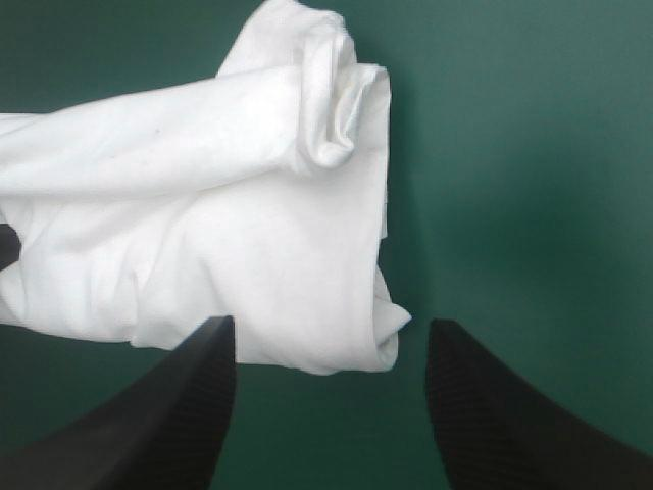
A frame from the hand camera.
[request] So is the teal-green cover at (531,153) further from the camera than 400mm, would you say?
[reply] no
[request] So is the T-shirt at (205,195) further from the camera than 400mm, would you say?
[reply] no
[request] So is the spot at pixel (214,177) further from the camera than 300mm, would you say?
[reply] no
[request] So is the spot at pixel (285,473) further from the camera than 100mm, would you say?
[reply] yes
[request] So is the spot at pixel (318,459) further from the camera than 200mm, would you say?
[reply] yes
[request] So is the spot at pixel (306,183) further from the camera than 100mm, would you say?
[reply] yes
